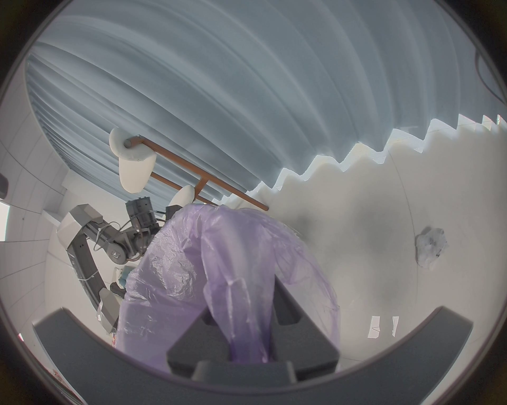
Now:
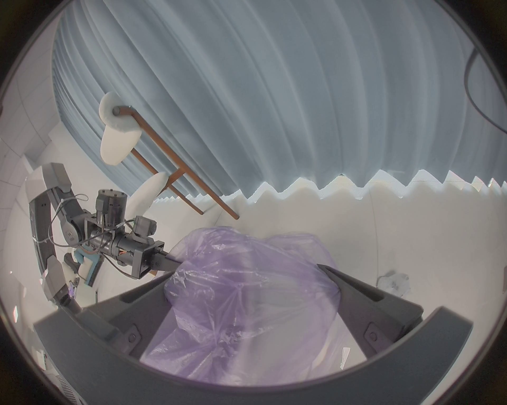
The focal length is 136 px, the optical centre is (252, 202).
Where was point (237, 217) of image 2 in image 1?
[266, 209]
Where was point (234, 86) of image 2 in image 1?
[230, 87]
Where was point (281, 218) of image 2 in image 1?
[309, 199]
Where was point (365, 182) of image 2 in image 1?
[383, 145]
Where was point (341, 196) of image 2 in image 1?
[362, 163]
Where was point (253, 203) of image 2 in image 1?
[278, 191]
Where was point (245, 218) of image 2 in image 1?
[274, 207]
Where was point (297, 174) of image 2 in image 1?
[314, 153]
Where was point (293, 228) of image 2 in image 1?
[323, 206]
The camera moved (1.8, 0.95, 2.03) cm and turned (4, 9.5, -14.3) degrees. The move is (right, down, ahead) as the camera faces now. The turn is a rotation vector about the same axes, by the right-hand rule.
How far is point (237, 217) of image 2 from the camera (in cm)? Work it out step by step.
In image 1: (266, 209)
Lens distortion: small
Without the rotation = (266, 209) rotated by (-4, -9.5, 14.3) degrees = (240, 219)
Disparity in x = 240 - 237 = 3 px, too small to triangulate
Estimated depth: about 73.3 cm
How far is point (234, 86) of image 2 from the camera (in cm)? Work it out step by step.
In image 1: (230, 87)
Lens distortion: too large to triangulate
Estimated depth: about 35.3 cm
